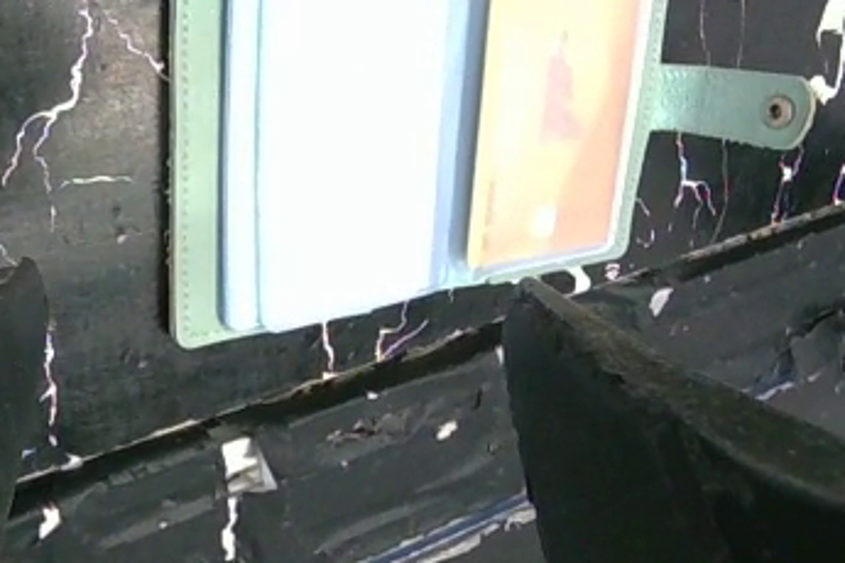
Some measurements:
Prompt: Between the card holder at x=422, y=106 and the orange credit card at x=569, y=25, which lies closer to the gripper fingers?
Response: The card holder.

